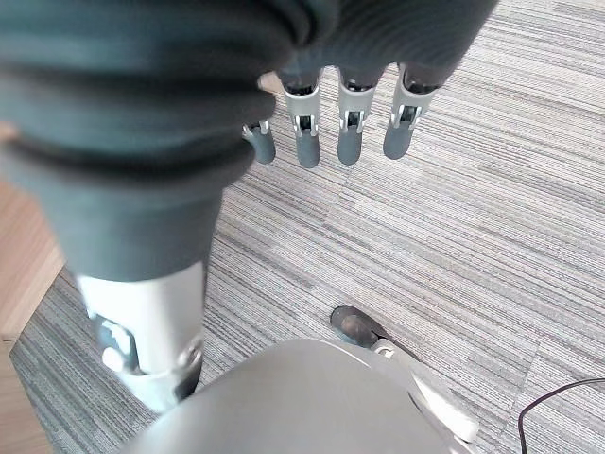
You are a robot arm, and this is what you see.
the point at [207, 234] distance from lens (mm)	68
viewer distance to the point at [264, 326] (mm)	581
estimated depth of the point at [505, 83] (mm)	616
camera-to-point at [343, 109] distance (mm)	155
